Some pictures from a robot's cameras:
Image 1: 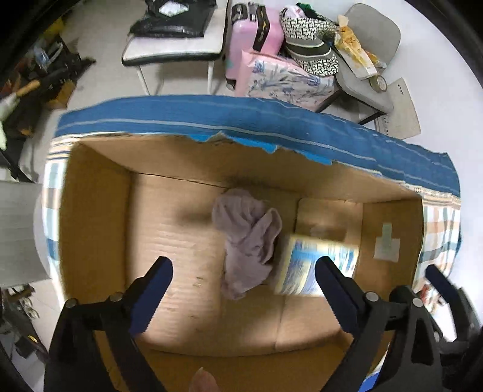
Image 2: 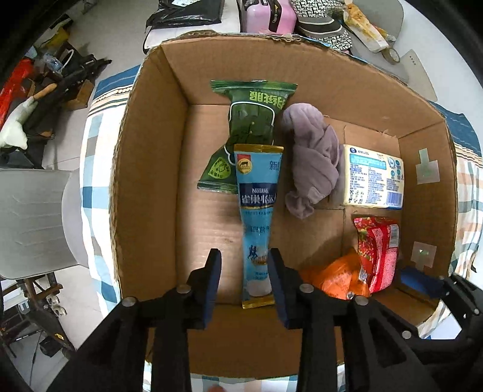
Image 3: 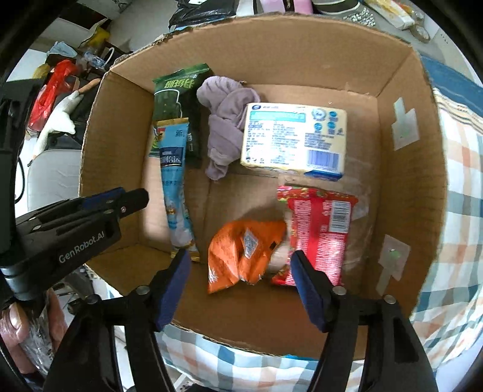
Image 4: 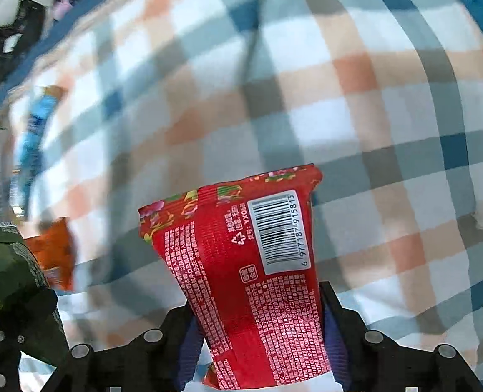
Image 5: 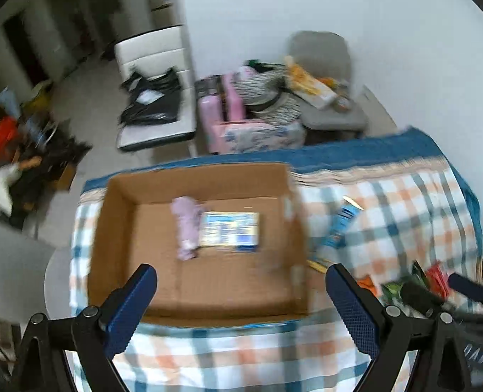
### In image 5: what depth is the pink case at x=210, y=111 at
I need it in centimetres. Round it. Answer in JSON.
{"result_cm": 108}

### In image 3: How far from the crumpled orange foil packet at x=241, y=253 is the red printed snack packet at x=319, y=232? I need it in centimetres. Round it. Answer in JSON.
{"result_cm": 7}

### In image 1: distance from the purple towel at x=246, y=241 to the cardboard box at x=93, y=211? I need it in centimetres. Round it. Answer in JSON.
{"result_cm": 14}

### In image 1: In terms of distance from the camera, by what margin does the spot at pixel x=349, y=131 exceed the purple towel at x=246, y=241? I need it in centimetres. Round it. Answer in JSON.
{"result_cm": 9}

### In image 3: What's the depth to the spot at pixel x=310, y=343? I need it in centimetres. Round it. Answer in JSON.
{"result_cm": 11}

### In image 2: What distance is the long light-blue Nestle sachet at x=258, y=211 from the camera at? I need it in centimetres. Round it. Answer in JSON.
{"result_cm": 16}

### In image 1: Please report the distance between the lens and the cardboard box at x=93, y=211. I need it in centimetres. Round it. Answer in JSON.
{"result_cm": 12}

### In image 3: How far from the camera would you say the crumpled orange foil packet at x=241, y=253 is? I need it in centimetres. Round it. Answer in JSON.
{"result_cm": 16}

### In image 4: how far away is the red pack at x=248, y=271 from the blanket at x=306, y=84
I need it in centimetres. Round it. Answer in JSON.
{"result_cm": 17}

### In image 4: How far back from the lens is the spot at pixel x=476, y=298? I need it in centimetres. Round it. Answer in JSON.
{"result_cm": 17}

